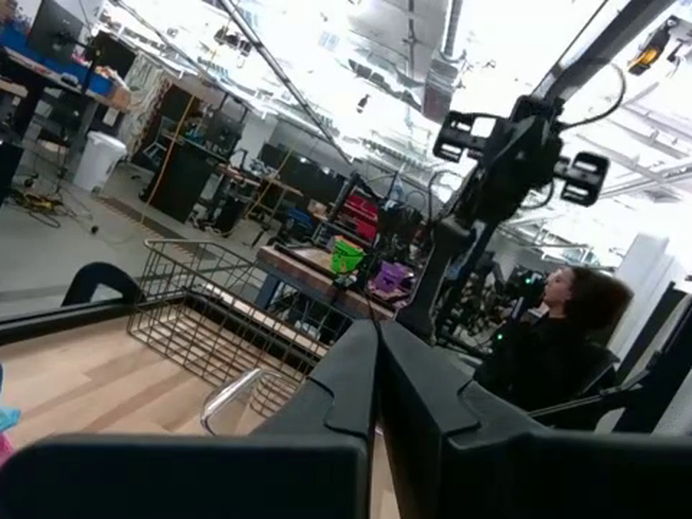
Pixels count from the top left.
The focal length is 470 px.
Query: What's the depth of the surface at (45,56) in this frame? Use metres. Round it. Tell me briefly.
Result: Approximately 3.8 m.
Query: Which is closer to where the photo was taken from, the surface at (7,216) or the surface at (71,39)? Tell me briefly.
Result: The nearer one is the surface at (7,216).
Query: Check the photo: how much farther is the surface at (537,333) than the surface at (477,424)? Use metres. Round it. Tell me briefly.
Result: It's 1.8 m farther away.
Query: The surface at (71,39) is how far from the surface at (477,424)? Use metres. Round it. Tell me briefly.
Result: Approximately 4.8 m.
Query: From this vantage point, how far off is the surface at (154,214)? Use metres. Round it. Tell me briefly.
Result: The camera is 5.4 m from the surface at (154,214).
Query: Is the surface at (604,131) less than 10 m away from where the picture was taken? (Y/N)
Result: Y
